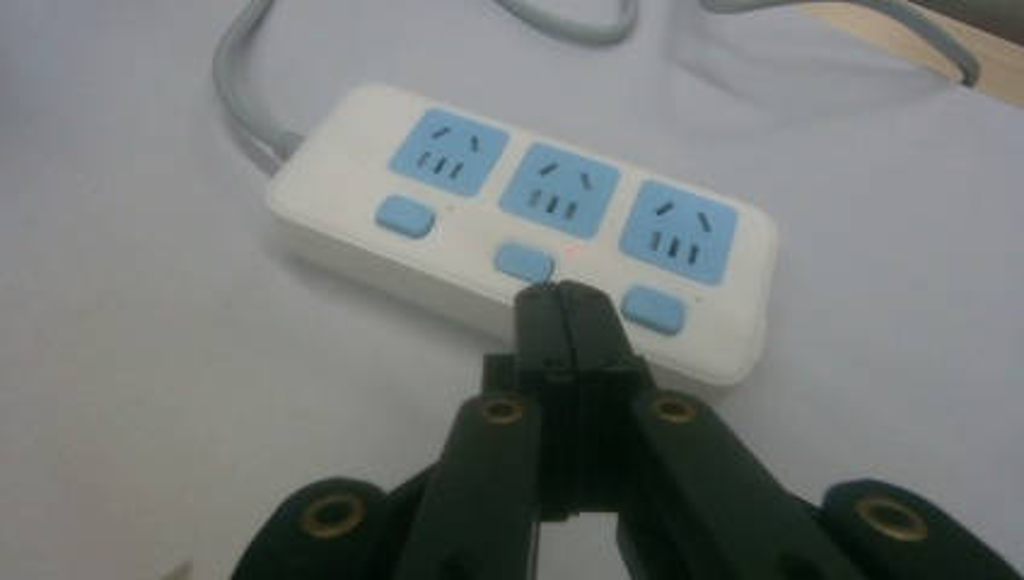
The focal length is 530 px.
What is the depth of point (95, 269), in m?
0.192
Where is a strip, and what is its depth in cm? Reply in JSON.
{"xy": [520, 223], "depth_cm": 17.3}
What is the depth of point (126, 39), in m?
0.254
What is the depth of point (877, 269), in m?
0.207
